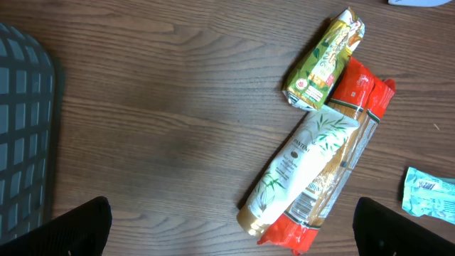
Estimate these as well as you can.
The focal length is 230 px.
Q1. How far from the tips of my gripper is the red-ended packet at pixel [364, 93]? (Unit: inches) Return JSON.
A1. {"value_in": 11.4}

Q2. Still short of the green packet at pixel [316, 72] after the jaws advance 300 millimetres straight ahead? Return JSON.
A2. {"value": false}

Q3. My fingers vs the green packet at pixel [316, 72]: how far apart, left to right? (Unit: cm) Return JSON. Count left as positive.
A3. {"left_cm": -11.5}

